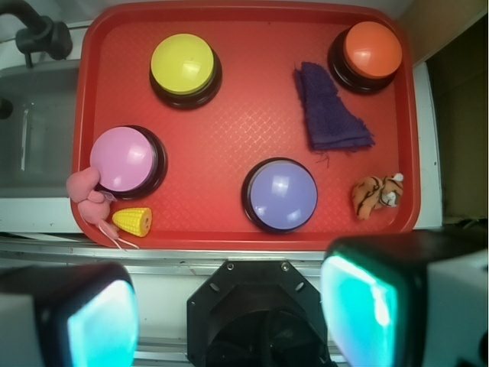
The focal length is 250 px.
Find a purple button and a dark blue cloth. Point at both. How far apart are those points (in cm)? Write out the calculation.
Purple button: at (281, 193), depth ≈ 26.0 cm
Dark blue cloth: at (329, 107), depth ≈ 28.3 cm
Offset in the image plane ≈ 11.4 cm
Depth offset = 28.3 - 26.0 = 2.3 cm
Straight-line distance = sqrt(offset in the image plane^2 + depth offset^2) = sqrt(11.4^2 + 2.3^2) = 11.6 cm
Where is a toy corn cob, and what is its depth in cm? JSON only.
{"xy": [133, 221], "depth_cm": 26.7}
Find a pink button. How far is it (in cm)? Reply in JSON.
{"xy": [124, 159], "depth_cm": 26.3}
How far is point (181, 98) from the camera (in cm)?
27.9
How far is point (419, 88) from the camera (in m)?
0.30
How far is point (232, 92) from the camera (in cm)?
29.9
